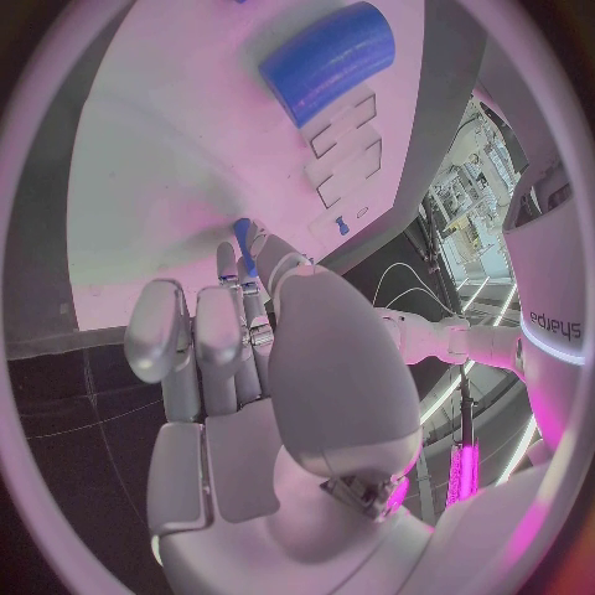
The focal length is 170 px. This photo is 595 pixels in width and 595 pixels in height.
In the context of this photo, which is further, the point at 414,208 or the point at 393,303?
the point at 393,303

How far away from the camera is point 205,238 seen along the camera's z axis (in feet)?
0.453

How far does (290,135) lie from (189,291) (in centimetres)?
18.2

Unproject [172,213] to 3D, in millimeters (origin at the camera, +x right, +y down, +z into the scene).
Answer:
(-85, -48, 98)

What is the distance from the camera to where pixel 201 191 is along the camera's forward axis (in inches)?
3.85

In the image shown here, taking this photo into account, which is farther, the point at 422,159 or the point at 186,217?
the point at 422,159

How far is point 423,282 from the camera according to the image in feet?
1.962

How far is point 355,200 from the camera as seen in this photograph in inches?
7.99

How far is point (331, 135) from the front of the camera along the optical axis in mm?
94

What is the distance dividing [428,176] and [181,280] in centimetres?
47.8

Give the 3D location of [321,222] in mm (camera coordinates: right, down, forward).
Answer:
(42, -81, 218)

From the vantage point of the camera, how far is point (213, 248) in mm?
156

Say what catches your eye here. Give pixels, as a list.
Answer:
- small blue peg (242, 239)

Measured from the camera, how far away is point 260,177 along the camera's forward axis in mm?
115

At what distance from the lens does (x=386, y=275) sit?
66.1cm

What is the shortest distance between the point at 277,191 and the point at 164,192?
0.296 ft

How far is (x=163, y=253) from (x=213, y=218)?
0.175 feet

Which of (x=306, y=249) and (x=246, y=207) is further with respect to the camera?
(x=306, y=249)
